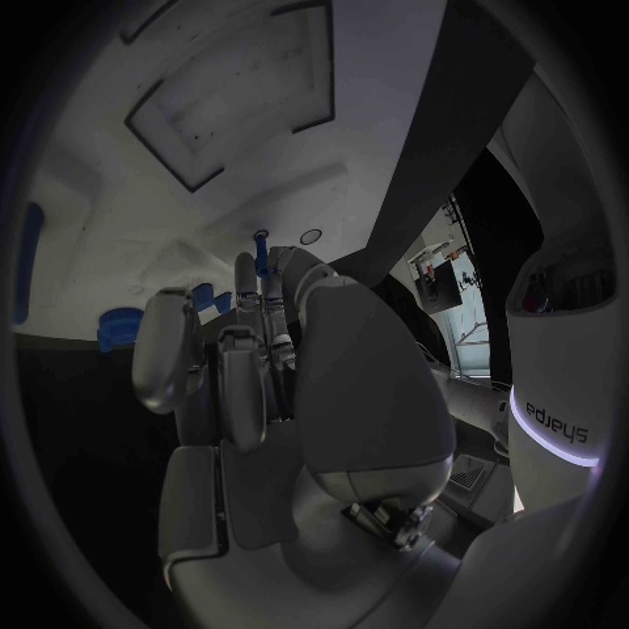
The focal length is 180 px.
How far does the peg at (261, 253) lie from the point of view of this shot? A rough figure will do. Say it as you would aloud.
Five inches
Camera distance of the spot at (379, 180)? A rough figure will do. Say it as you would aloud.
Five inches
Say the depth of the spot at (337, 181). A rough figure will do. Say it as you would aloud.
Four inches
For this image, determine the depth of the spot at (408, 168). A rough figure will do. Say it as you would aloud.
Five inches
